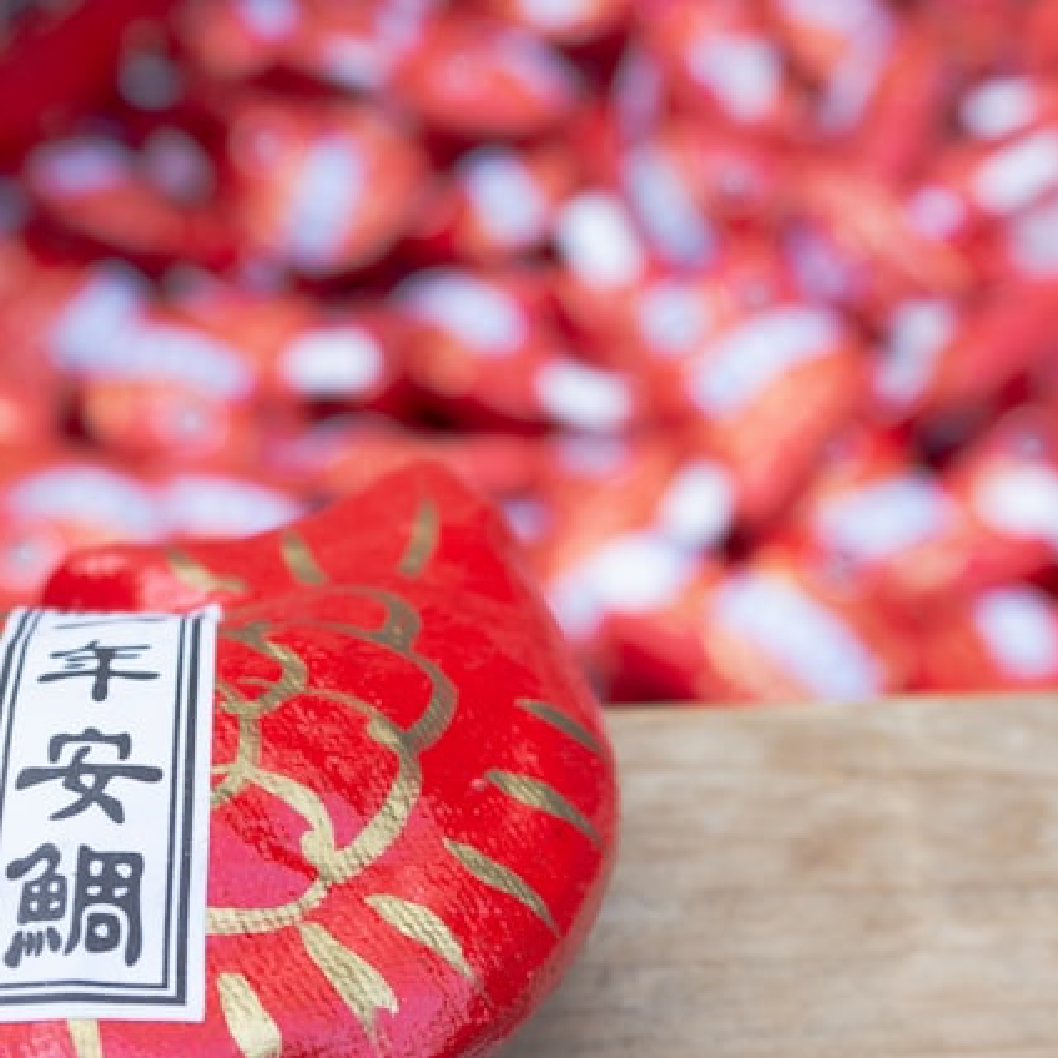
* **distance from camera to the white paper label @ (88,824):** 19.7 cm
